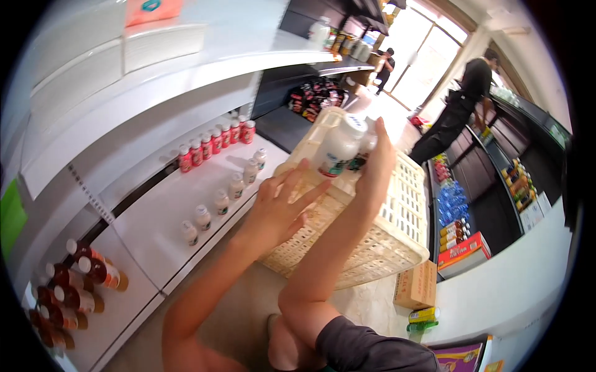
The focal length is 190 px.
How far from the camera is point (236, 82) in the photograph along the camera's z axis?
2.389 feet

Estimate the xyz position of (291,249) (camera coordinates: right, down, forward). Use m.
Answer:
(0.016, 0.202, 0.562)

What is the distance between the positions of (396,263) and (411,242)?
0.337ft

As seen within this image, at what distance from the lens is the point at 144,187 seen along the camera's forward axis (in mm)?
644

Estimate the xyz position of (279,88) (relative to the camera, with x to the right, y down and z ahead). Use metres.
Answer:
(-0.045, -0.599, 1.089)

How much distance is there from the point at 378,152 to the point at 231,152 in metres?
0.779

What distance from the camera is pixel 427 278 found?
81.0 centimetres

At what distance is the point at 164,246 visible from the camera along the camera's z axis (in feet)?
1.809

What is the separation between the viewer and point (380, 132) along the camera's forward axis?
26.4cm

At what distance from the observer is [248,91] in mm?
831

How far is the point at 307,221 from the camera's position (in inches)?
16.65

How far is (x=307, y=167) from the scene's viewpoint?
0.324 meters

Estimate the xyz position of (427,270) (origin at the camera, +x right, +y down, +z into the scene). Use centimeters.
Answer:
(86.6, 53.0, 84.9)

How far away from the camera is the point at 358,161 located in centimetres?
32.5

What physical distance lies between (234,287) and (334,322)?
1.965ft

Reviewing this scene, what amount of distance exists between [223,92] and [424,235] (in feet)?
2.868

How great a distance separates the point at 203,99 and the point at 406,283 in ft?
4.468

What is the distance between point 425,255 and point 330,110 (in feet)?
1.548
